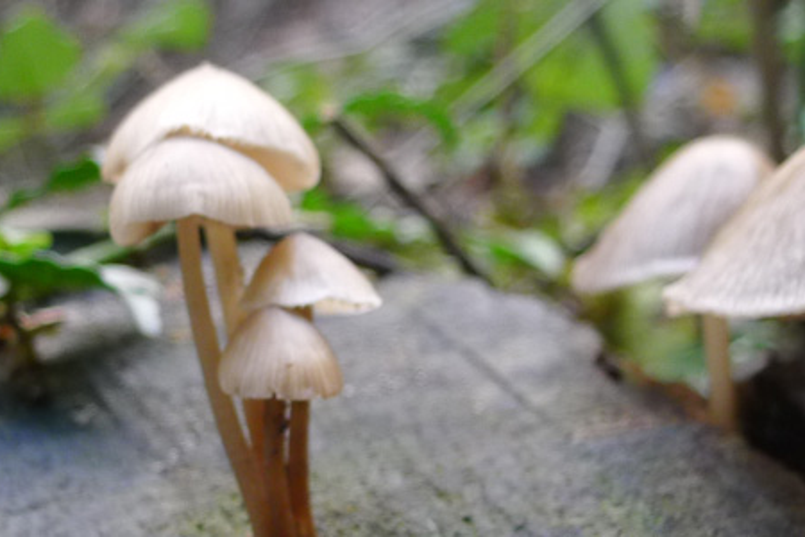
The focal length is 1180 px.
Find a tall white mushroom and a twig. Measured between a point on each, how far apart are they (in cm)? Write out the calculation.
Tall white mushroom: at (678, 237), depth ≈ 9.8 cm
Twig: at (408, 197), depth ≈ 12.3 cm
Difference across the image ≈ 2.0 cm
Depth difference = 12.3 - 9.8 = 2.5 cm
Straight-line distance = √(difference across the image² + depth difference²) = √(2.0² + 2.5²) = 3.2 cm
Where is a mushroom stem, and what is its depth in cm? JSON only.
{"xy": [720, 371], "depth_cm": 9.8}
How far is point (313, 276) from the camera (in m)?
0.077
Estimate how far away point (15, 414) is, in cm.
9.8
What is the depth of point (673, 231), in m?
0.098
